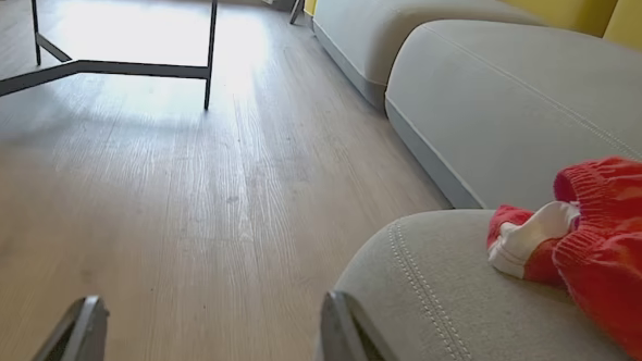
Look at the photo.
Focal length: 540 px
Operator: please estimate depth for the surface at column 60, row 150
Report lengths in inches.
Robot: 50.1 in
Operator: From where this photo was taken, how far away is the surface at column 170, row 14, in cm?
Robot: 290.3 cm
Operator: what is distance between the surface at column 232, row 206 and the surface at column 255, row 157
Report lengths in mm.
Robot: 284 mm
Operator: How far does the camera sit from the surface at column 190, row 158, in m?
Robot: 1.356 m
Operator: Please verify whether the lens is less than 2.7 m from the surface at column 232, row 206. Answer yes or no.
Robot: yes
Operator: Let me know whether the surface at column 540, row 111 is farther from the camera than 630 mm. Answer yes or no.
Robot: yes
